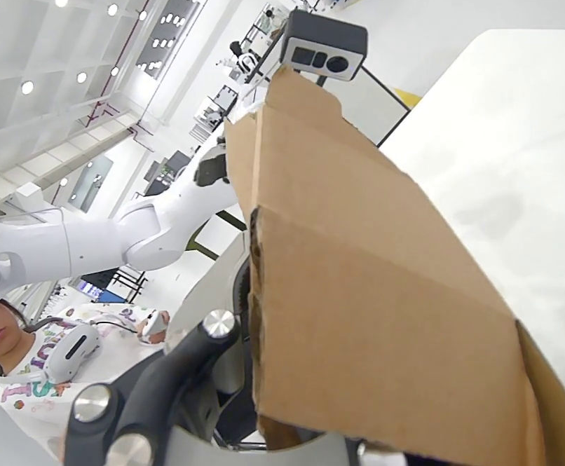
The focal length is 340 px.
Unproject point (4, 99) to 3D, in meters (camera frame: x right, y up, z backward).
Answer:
(-3.926, 1.893, -4.379)

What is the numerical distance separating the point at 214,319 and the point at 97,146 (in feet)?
21.771

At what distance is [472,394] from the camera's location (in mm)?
68

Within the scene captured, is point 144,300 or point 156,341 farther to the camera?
point 144,300

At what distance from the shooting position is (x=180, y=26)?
18.196ft

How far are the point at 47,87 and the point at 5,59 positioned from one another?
957 mm

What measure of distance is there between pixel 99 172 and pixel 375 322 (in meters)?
6.496

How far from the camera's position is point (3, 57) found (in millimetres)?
4011

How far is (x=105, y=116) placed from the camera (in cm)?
603.2

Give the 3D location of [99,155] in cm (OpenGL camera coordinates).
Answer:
(-318.4, 136.4, -564.6)

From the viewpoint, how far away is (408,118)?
57.6 cm

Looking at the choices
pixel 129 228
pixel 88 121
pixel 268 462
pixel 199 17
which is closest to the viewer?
pixel 268 462

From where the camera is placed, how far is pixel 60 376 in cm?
77.2

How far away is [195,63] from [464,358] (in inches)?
251.66

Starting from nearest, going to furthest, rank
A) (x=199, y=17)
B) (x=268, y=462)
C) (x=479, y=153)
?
1. (x=268, y=462)
2. (x=479, y=153)
3. (x=199, y=17)

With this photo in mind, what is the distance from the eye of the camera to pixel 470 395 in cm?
6.8

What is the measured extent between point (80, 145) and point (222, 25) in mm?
3212

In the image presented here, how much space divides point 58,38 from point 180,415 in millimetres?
6364

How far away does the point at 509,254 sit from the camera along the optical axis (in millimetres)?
304

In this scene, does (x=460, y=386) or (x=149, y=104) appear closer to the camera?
(x=460, y=386)

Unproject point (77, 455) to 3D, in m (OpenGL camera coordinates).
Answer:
(-0.040, -0.043, -0.062)

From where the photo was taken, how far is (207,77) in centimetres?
552.6

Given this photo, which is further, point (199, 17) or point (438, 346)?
point (199, 17)
